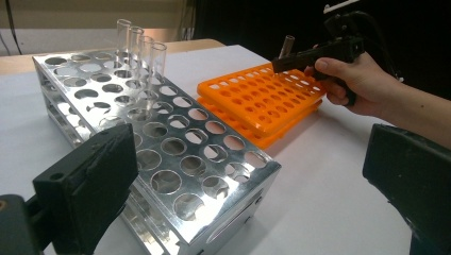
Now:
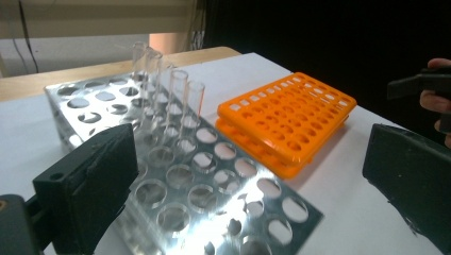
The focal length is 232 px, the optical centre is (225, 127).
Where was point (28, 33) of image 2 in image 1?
[13, 23]
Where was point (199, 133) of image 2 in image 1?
[176, 100]
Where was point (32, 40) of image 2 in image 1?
[18, 31]
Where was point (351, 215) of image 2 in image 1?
[316, 182]
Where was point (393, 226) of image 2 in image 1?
[352, 192]
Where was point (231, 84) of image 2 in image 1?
[214, 71]
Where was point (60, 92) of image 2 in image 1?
[47, 62]
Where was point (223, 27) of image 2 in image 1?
[213, 23]
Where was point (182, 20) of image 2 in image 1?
[172, 16]
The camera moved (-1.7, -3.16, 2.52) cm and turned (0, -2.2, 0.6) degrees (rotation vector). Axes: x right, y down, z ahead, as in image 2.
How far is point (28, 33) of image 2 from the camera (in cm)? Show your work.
In image 1: (13, 23)
Lens distortion: small
Without the rotation = (13, 23) rotated by (0, 2.2, -0.6) degrees = (28, 29)
Shift in y = 29 - 33 = -4 px, too small to triangulate
Depth by eye ≈ 117.6 cm
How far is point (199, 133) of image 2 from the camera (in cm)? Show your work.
In image 1: (176, 100)
Lens distortion: small
Without the rotation = (176, 100) rotated by (0, 2.2, -0.6) degrees = (185, 101)
Shift in y = 101 - 133 = -32 px
Pixels from centre = 101 - 127 = -26 px
Depth = (focal length * move down - pixels from centre * move ahead) / shift = (232 * (-3.16) - (-26) * 2.52) / (-32) = (-733.12 - (-65.52)) / (-32) = -667.6 / (-32) = 20.9 cm
